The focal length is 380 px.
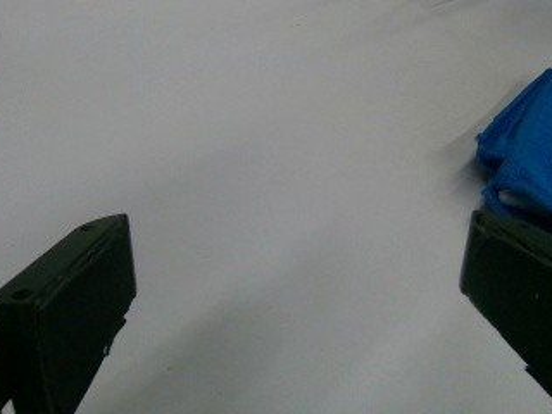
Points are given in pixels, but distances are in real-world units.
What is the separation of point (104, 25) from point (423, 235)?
254mm

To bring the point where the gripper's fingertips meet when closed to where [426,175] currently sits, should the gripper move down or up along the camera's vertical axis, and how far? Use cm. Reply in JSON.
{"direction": "up", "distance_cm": 2.5}

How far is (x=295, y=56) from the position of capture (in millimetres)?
265

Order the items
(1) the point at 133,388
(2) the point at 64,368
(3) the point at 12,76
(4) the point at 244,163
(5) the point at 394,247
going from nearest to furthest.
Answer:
(2) the point at 64,368 → (1) the point at 133,388 → (5) the point at 394,247 → (4) the point at 244,163 → (3) the point at 12,76

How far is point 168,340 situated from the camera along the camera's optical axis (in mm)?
135

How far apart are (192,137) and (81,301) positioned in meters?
0.145

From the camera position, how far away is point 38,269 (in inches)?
2.58

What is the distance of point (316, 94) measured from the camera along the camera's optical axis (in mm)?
240

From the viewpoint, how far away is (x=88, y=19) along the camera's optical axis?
0.264 meters

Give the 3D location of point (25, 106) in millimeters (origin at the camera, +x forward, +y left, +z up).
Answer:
(201, 140, 56)

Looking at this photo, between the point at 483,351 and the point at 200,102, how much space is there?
18.7cm

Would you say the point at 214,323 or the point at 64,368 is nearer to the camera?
the point at 64,368

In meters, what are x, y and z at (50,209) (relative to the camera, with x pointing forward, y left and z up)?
(0.162, 0.101, -0.001)

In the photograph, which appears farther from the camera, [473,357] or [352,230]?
[352,230]

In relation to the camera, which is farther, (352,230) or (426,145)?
(426,145)

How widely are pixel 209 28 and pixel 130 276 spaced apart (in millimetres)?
238

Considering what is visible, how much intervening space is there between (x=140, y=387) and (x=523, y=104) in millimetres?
255

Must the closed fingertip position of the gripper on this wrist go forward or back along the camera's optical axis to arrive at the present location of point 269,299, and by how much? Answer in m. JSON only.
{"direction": "forward", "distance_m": 0.036}

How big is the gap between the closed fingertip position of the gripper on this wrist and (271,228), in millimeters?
58

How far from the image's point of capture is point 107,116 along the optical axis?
20.4 cm

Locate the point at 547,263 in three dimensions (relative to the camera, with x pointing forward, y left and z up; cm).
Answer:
(7.3, -5.1, -1.1)

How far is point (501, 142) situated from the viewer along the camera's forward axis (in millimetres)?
204

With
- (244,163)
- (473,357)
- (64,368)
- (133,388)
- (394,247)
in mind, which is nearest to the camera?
(64,368)

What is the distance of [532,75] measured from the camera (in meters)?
0.287

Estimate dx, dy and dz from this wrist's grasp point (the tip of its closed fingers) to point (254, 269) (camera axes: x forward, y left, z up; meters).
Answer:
(0.044, 0.014, -0.019)

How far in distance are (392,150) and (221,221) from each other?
0.108m

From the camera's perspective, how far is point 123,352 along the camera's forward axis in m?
0.130
